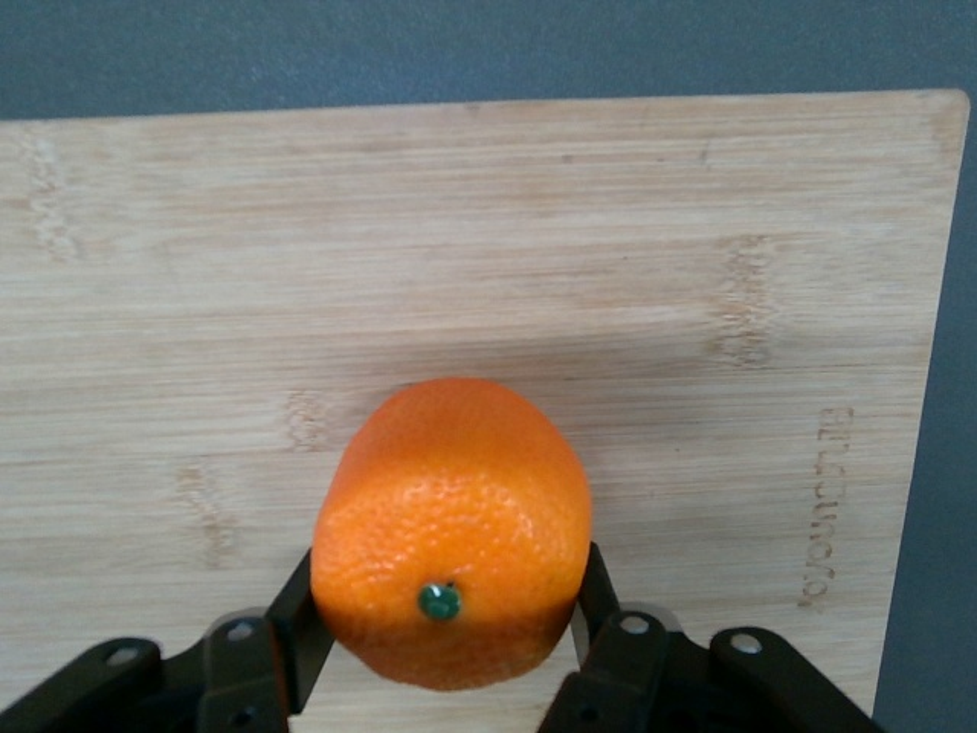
The orange located at (452,535) and the cutting board located at (699,278): distance?
~9.8 cm

Before I do anything, I need to know how wide the orange is.
~5.7 cm

Depth reading at the orange?
~11.4 cm

